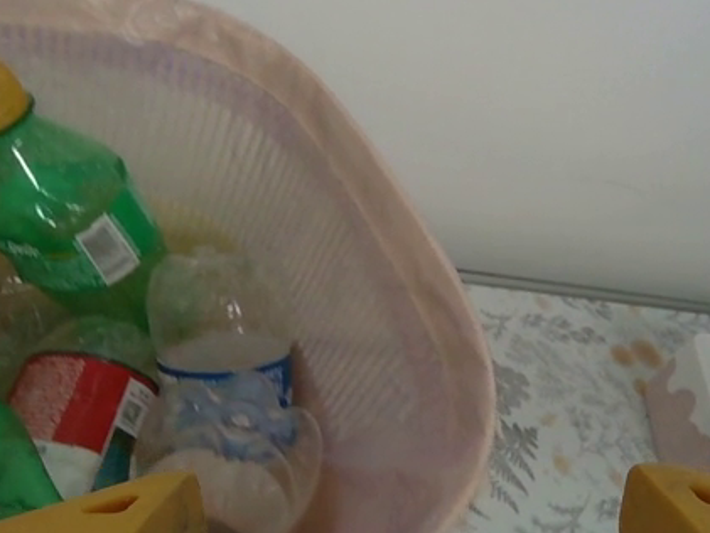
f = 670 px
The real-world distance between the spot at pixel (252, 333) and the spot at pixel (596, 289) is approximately six hundred twenty-four millimetres.
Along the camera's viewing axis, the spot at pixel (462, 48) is five hundred forty-four millimetres out.
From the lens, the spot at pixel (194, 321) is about two hundred ninety-two millimetres away.
